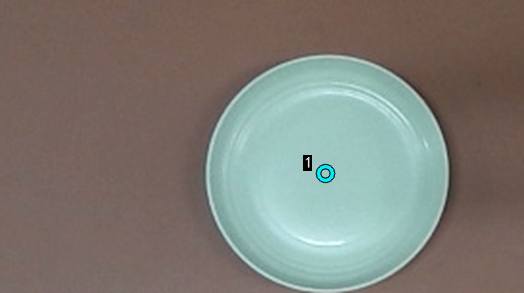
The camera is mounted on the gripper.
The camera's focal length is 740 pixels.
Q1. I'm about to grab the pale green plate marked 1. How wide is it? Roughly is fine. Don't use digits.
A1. Twenty centimetres

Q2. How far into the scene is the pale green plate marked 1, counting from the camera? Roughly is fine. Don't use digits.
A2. Sixty-two centimetres

